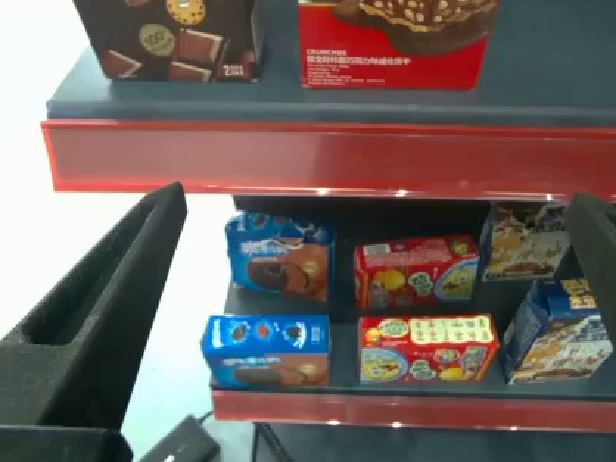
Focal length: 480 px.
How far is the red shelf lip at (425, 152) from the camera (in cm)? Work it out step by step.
Actual size ≈ 4.1 cm
Edge pixels: (425, 196), (426, 126)
Size in the image = √((426 - 425)² + (196 - 126)²) = 70 px
Depth = focal length × actual size / size in the image = 480 × 4.1 / 70 = 28.1 cm
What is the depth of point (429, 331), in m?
0.542
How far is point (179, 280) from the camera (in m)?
1.339
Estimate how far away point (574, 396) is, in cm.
57.6
